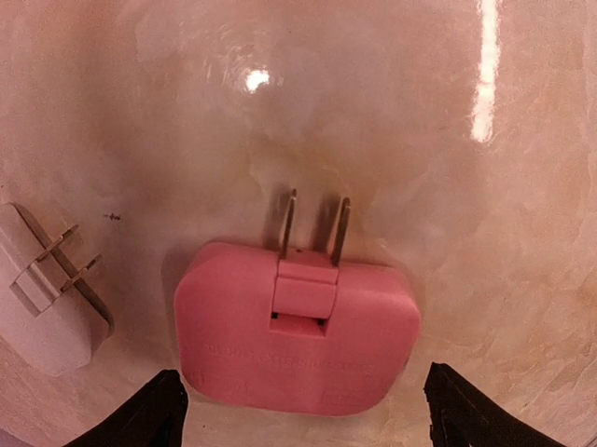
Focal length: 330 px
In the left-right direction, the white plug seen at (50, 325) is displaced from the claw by 88 mm left.
